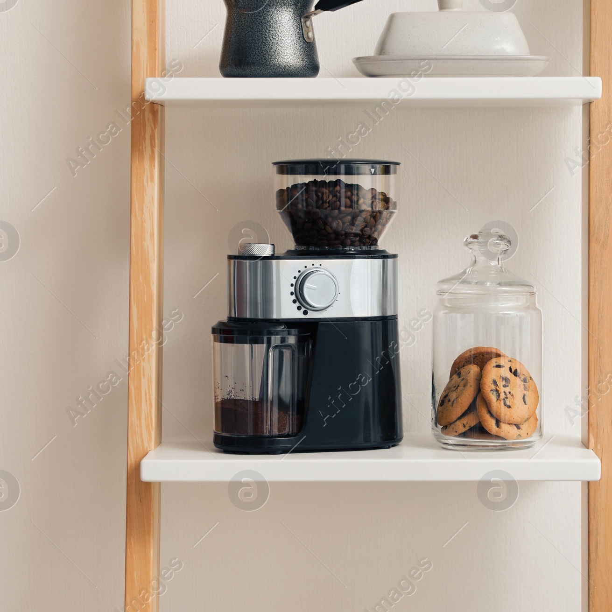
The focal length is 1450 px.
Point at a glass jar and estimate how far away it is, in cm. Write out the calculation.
Location: (486, 352)
Opposite edges: (488, 224), (488, 448)
Span in the image = 448 - 224 = 224 px
Physical span ≈ 21.0 cm
Distance = focal length × physical span / span in the image = 1450 × 21.0 / 224 = 135.9 cm
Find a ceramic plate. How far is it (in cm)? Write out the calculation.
Location: (451, 66)
Opposite edges: (353, 64), (548, 61)
Span in the image = √((548 - 353)² + (64 - 61)²) = 195 px
Physical span ≈ 17.6 cm
Distance = focal length × physical span / span in the image = 1450 × 17.6 / 195 = 130.9 cm
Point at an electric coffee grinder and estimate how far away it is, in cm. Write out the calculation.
Location: (313, 319)
Opposite edges: (289, 451), (343, 160)
Span in the image = √((343 - 289)² + (451 - 160)²) = 296 px
Physical span ≈ 27.1 cm
Distance = focal length × physical span / span in the image = 1450 × 27.1 / 296 = 132.8 cm
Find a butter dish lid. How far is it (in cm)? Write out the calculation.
Location: (451, 31)
Opposite edges: (382, 31), (522, 31)
Span in the image = 522 - 382 = 140 px
Physical span ≈ 12.7 cm
Distance = focal length × physical span / span in the image = 1450 × 12.7 / 140 = 131.5 cm
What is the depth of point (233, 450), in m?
1.324
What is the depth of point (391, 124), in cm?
145.8
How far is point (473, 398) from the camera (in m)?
1.331
